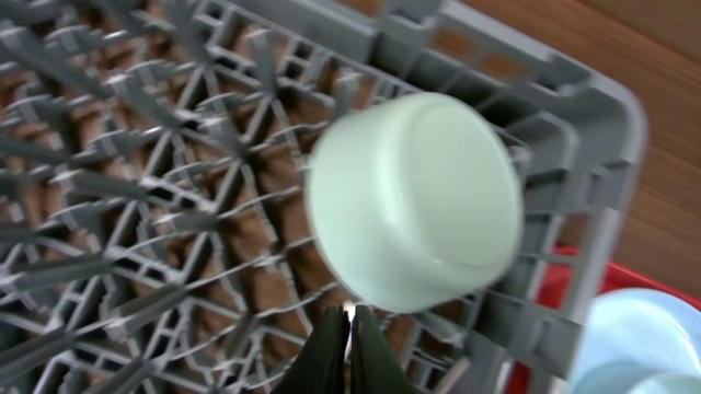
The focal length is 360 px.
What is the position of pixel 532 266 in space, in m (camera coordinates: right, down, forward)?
(0.118, 0.045, 0.231)

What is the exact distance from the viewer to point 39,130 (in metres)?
0.244

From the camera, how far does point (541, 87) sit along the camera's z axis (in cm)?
21.7

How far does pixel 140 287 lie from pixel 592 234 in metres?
0.285

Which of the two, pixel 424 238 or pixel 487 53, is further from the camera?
pixel 487 53

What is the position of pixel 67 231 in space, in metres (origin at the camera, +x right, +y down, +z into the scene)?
(-0.192, 0.023, 0.237)

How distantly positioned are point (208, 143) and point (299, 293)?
0.128 metres

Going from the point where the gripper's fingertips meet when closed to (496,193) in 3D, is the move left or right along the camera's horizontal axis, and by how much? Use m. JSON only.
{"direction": "right", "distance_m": 0.071}

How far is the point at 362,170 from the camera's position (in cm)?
15.6

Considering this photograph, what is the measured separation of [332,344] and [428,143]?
110mm

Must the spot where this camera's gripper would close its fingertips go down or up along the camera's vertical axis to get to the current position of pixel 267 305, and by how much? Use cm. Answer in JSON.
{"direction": "down", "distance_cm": 4.5}

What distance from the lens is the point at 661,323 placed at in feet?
0.948

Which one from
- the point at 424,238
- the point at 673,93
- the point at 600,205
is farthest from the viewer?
the point at 673,93

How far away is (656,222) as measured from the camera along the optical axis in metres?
0.306

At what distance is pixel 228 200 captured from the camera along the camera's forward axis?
0.836 feet

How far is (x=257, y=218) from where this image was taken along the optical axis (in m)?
0.262

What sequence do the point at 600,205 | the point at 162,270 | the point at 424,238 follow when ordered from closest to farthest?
1. the point at 424,238
2. the point at 600,205
3. the point at 162,270

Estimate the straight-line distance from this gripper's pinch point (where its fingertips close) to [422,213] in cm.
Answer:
6.8

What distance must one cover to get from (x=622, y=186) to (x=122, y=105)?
325 millimetres

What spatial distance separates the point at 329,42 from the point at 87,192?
0.181m

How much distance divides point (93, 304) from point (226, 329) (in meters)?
0.088

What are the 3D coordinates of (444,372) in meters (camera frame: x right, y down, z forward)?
(0.066, 0.125, 0.252)

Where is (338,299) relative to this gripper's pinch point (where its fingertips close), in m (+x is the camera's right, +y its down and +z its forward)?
(-0.009, 0.042, 0.170)

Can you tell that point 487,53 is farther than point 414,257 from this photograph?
Yes

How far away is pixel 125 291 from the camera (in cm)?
23.9

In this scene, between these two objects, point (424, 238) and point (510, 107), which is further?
point (510, 107)

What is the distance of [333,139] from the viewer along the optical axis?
7.08 inches
